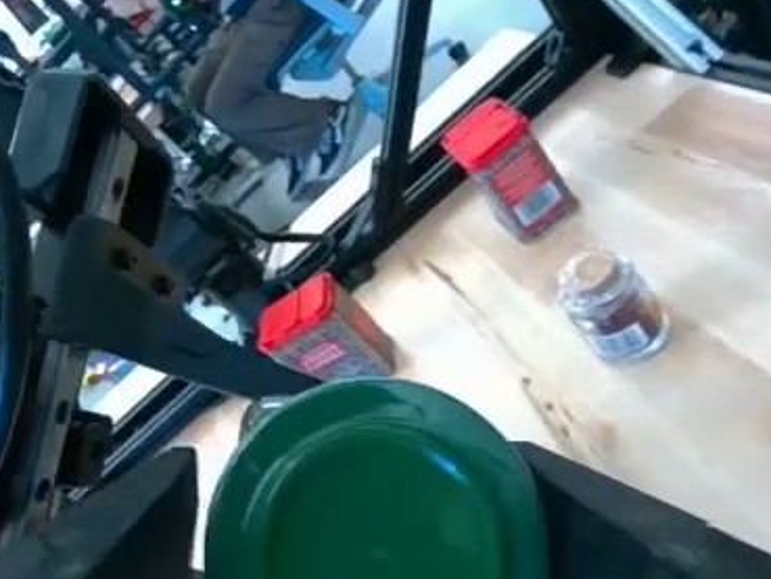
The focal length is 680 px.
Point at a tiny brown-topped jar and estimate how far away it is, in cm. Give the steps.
Position in the image: (606, 297)
Endpoints: (575, 256), (649, 357)
Span in pixels = √((649 − 575)² + (357 − 256)²) = 125 px
Actual span ≈ 6.9 cm
Distance from the camera = focal length × actual span ÷ span in pixels = 680 × 6.9 ÷ 125 = 37.5 cm
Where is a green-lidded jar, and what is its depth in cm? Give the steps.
Position in the image: (379, 550)
Endpoints: (205, 551), (546, 551)
Span in pixels = 546 − 205 = 341 px
Actual span ≈ 4.3 cm
Distance from the camera = focal length × actual span ÷ span in pixels = 680 × 4.3 ÷ 341 = 8.6 cm
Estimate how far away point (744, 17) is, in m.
0.570
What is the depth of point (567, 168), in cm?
51.1
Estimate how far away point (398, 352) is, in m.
0.517
